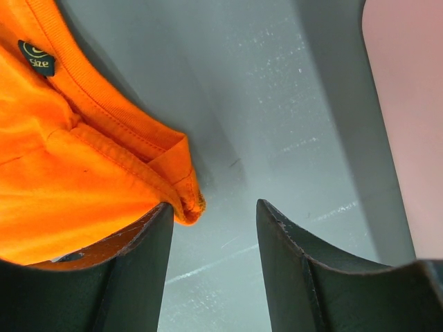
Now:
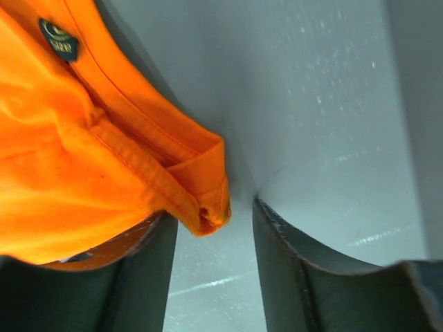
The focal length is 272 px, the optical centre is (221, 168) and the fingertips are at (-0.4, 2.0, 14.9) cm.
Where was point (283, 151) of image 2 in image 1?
[235, 146]
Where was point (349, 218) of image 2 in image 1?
[299, 201]
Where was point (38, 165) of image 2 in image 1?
[24, 169]
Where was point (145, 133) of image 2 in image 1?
[118, 135]
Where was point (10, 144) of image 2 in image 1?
out of view
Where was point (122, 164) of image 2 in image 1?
[102, 156]
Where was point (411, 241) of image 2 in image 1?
[353, 217]
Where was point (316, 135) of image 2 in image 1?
[262, 130]
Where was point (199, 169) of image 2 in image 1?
[168, 162]
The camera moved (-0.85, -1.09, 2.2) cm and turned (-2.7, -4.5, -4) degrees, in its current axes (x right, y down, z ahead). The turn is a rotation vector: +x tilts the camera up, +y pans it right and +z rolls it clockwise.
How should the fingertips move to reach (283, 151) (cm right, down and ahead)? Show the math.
Same point in image 1: (235, 146)
Lens distortion: small
With the camera's turn undone = (235, 146) rotated by (2.7, 4.5, 4) degrees = (259, 135)
Disparity in x = 259 - 283 = -24 px
Pixels from centre = 259 - 221 = 38 px
Depth = (focal length * move right - pixels from centre * move ahead) / disparity = (272 * (-0.85) - 38 * 2.2) / (-24) = (-231.2 - 83.6) / (-24) = -314.8 / (-24) = 13.1 cm
Right of the camera = (x - centre x) * depth / focal length = (283 - 221) * 13.1 / 272 = 3.0 cm
Down from the camera = (y - centre y) * depth / focal length = (151 - 168) * 13.1 / 272 = -0.8 cm
Offset = (right, down, depth) - fingertips = (3.0, -0.8, 13.1) - (-0.4, 2.0, 14.9) = (3.4, -2.8, -1.8) cm
If I closed now, would that point be between the fingertips? no
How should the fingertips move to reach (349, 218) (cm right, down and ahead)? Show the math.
Same point in image 1: (299, 201)
Lens distortion: small
With the camera's turn undone = (299, 201) rotated by (2.7, 4.5, 4) degrees = (320, 195)
Disparity in x = 320 - 349 = -29 px
Pixels from centre = 320 - 221 = 99 px
Depth = (focal length * move right - pixels from centre * move ahead) / disparity = (272 * (-0.85) - 99 * 2.2) / (-29) = (-231.2 - 217.8) / (-29) = -449 / (-29) = 15.5 cm
Right of the camera = (x - centre x) * depth / focal length = (349 - 221) * 15.5 / 272 = 7.3 cm
Down from the camera = (y - centre y) * depth / focal length = (218 - 168) * 15.5 / 272 = 2.8 cm
Offset = (right, down, depth) - fingertips = (7.3, 2.8, 15.5) - (-0.4, 2.0, 14.9) = (7.7, 0.8, 0.6) cm
If I closed now, would that point be between the fingertips? no
